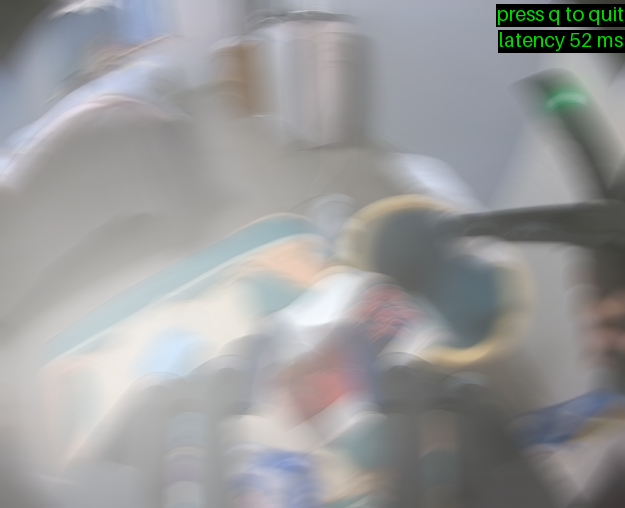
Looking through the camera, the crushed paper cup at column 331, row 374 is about 11.6 centimetres away.
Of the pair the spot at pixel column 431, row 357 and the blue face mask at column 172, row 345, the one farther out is the blue face mask at column 172, row 345.
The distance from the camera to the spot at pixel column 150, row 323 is 26.2 centimetres.
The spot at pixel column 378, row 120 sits 81.4 centimetres from the camera.
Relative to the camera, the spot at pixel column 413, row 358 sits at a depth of 12.4 centimetres.
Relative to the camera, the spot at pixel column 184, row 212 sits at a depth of 71.7 centimetres.
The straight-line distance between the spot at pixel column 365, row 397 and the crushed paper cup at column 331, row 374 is 5.0 centimetres.
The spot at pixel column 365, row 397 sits 6.9 centimetres from the camera.
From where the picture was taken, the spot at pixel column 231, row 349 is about 25.1 centimetres away.
